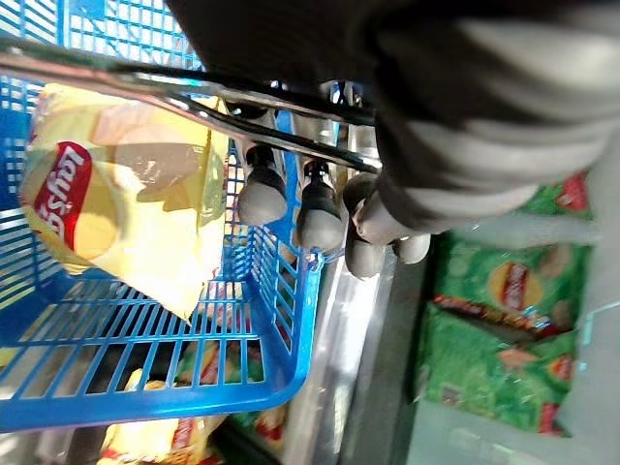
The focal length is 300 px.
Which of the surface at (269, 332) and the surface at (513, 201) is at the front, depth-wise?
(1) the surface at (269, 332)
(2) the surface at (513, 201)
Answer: (2)
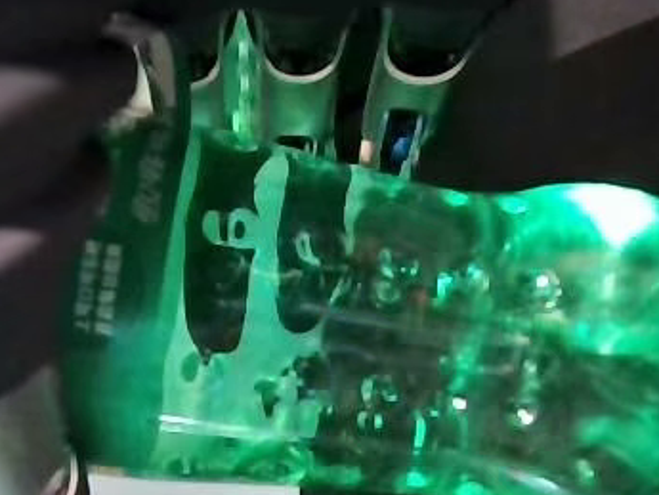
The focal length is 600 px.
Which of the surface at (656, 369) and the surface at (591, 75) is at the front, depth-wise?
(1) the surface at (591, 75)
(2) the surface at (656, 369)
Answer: (2)
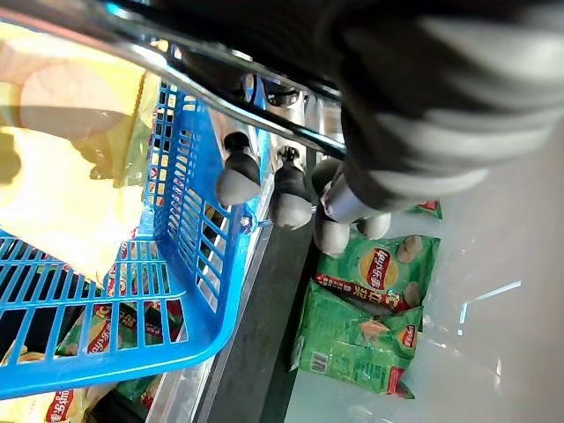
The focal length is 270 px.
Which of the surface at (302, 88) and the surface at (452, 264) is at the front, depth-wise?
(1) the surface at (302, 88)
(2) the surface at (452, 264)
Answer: (1)
